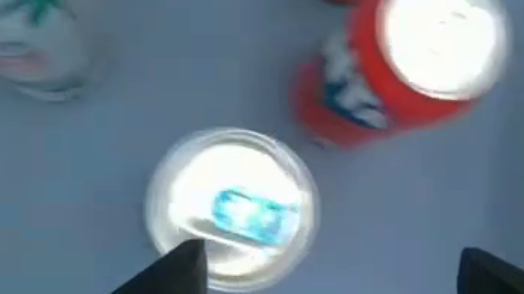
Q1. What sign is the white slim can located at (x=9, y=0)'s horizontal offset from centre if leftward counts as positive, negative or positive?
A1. positive

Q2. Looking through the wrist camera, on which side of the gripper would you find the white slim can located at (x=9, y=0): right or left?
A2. left

